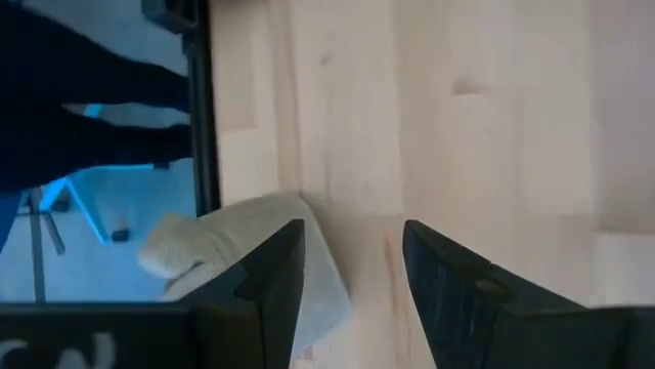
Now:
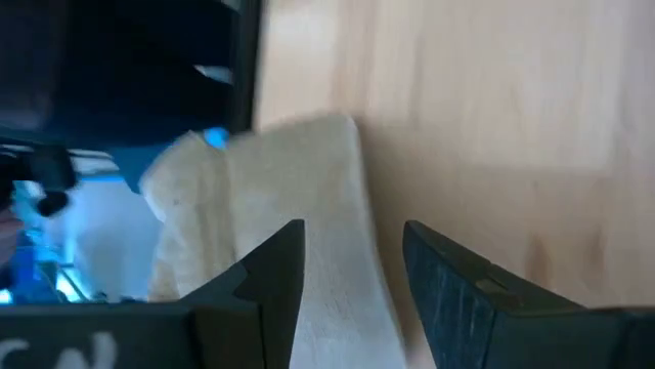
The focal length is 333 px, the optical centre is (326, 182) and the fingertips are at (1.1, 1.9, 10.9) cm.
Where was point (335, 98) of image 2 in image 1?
[282, 184]
